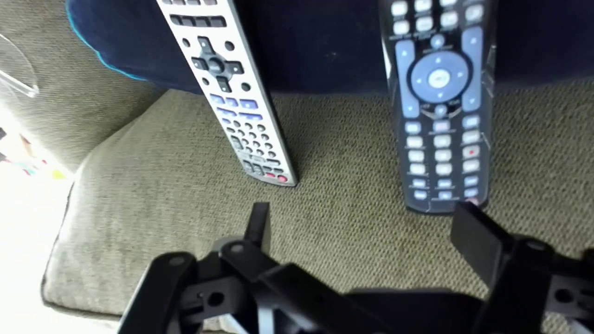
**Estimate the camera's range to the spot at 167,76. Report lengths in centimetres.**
28.0 centimetres, roughly.

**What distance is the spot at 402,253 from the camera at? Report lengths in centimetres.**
The depth is 23.7 centimetres.

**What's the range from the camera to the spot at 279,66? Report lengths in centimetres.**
21.1 centimetres.

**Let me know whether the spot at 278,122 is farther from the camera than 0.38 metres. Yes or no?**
no

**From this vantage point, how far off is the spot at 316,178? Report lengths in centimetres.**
Roughly 27.3 centimetres.

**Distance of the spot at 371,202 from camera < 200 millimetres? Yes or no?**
no

